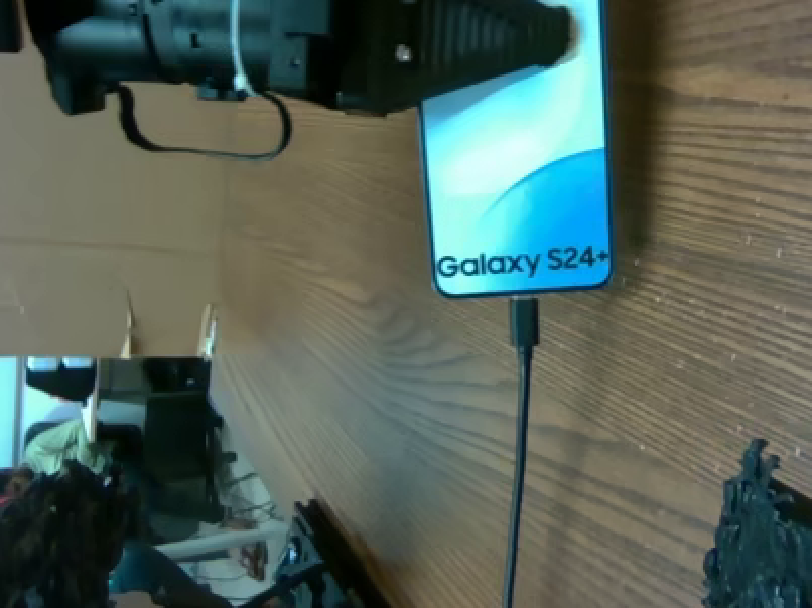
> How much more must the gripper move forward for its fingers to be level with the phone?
0.187 m
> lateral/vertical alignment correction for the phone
right by 0.035 m, then up by 0.012 m
